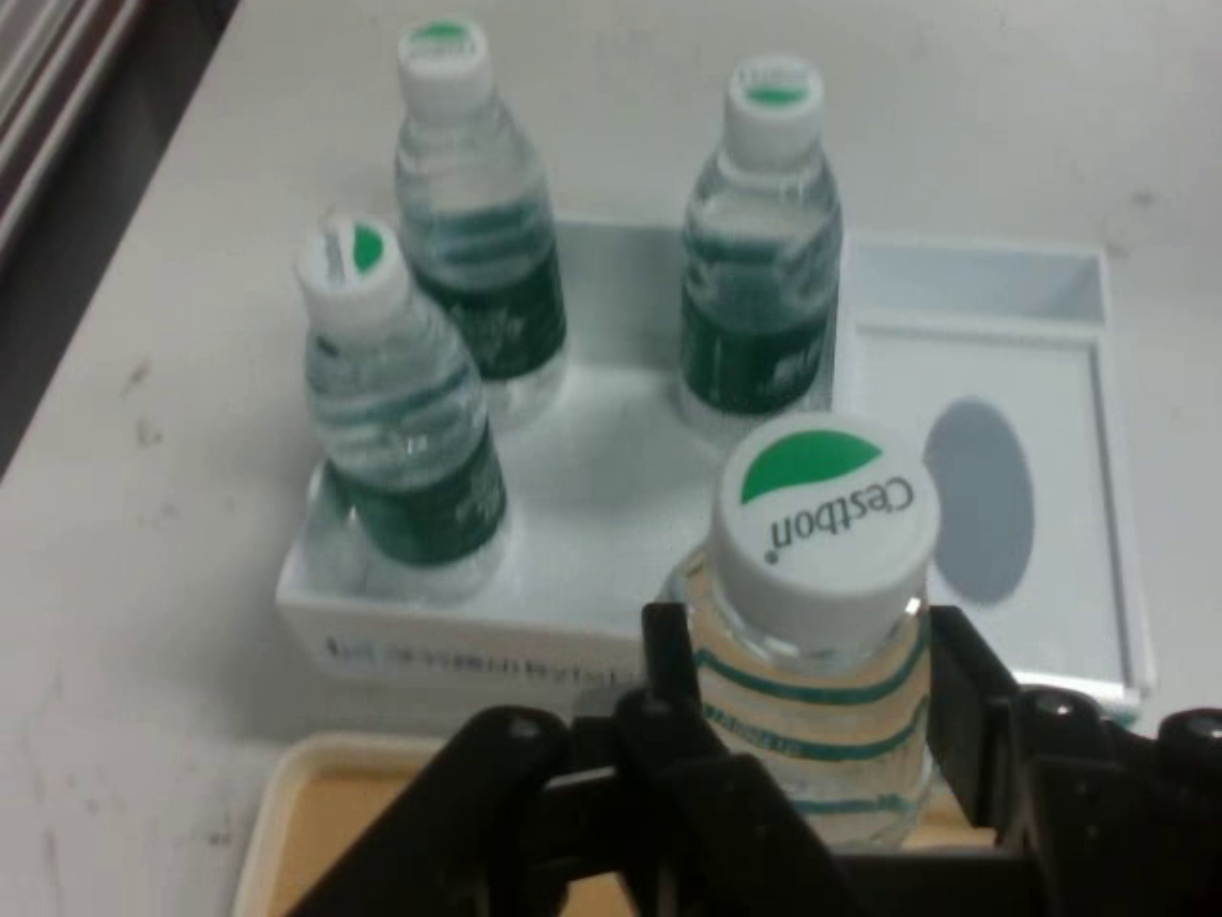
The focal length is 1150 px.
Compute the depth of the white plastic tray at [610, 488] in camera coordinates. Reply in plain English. Estimated at 514 mm.
